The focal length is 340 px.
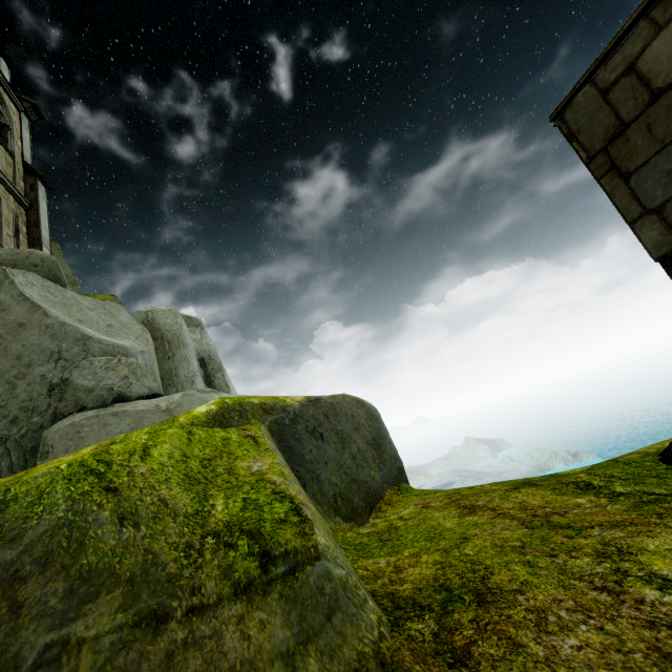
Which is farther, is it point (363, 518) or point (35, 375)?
point (35, 375)

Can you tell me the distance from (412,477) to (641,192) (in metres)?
84.5

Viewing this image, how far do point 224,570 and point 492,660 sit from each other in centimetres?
79

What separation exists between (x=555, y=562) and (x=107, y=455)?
1.81 m

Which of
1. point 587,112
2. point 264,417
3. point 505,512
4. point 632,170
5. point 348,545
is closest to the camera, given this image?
point 348,545

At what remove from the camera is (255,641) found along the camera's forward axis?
2.86ft

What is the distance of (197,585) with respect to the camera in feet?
3.25

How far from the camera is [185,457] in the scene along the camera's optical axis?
59.6 inches

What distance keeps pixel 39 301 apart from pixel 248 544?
30.5 ft

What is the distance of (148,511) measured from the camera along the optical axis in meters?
1.17

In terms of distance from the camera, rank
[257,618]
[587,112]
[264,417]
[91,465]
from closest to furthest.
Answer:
[257,618] → [91,465] → [264,417] → [587,112]

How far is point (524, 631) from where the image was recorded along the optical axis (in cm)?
96

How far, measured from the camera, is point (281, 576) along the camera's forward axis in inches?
40.2

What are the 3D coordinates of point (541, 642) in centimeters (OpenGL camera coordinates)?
(56, -84, -92)

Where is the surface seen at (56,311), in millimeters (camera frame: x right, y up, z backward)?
(-6607, 583, -7934)

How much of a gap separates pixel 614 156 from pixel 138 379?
8609mm

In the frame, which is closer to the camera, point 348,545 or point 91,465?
point 91,465

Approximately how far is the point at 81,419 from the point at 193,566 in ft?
22.1

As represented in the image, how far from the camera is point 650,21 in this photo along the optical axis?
2846 mm

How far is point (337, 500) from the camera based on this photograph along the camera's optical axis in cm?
252

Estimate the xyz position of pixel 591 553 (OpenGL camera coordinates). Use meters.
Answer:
(0.98, -0.84, -1.29)

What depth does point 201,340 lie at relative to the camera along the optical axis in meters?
16.4

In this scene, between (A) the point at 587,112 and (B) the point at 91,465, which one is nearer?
(B) the point at 91,465
